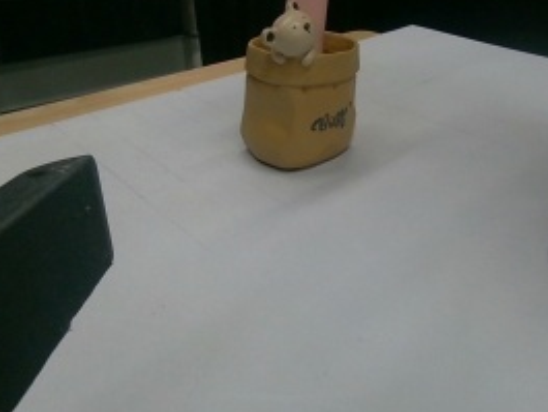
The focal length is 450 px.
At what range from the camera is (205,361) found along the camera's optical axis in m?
0.187

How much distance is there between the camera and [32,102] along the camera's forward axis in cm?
160.5

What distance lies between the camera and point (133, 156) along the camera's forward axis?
1.104 ft

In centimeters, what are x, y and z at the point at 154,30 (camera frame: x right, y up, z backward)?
(-46.1, 68.1, -176.8)

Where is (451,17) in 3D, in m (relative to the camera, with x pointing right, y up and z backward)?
(0.340, 0.360, -0.828)

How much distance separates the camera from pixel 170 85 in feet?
1.591

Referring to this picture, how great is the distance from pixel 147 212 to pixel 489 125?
0.292 meters

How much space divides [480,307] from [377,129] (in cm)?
20.0

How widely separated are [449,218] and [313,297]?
0.353 feet

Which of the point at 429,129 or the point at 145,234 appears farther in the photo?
the point at 429,129

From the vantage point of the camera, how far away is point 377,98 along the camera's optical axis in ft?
1.414

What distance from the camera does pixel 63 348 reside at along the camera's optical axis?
19.4 centimetres

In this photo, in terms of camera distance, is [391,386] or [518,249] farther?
[518,249]

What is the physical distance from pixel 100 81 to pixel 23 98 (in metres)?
0.267

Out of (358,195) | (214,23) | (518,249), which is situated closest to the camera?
(518,249)

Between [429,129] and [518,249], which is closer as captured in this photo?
[518,249]

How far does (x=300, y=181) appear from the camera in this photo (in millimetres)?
304

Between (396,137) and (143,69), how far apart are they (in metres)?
1.651

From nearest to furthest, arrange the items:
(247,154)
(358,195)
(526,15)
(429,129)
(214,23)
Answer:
(358,195)
(247,154)
(429,129)
(526,15)
(214,23)

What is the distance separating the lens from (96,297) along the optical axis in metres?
0.218

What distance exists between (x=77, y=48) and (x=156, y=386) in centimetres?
170.4

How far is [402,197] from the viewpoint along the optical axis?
0.936ft

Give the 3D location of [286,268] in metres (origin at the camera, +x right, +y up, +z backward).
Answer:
(0.007, -0.032, -0.233)
